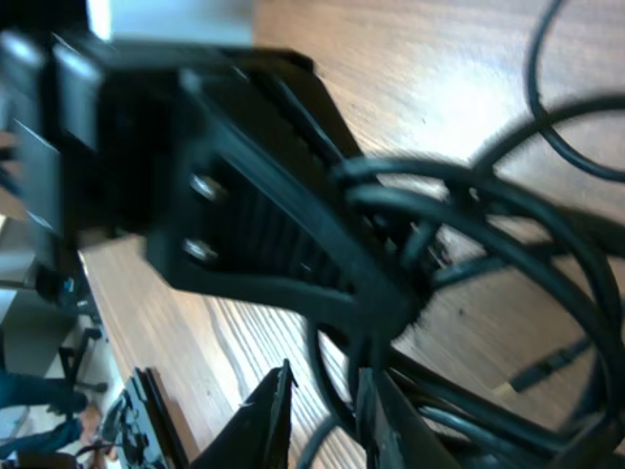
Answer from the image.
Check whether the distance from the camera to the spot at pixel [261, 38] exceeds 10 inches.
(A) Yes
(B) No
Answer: A
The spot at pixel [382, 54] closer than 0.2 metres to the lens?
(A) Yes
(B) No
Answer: B
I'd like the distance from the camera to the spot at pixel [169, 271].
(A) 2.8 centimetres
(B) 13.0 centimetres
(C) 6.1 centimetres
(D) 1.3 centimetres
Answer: B
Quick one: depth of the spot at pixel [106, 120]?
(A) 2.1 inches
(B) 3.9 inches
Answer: B
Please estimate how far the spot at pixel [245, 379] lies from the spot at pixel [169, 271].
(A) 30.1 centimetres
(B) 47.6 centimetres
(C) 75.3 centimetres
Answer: A
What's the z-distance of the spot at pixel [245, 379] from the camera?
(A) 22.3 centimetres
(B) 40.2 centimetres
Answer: B
